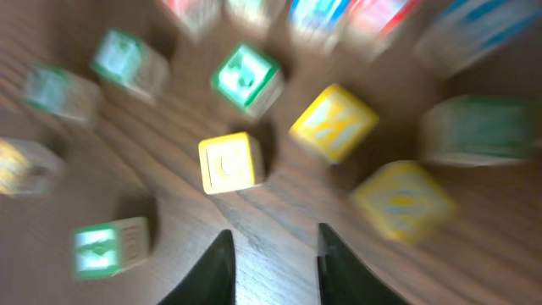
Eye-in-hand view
(1) Excluding the object nearer the left edge of the view, which one remains, the green-edged cube at 247,80 or the yellow cube at 337,121?
Solution: The yellow cube
(2) Of the yellow-framed cube at 405,203 and the green-edged cube at 247,80, how many sit further left in the photo than the green-edged cube at 247,80: one or none?
Solution: None
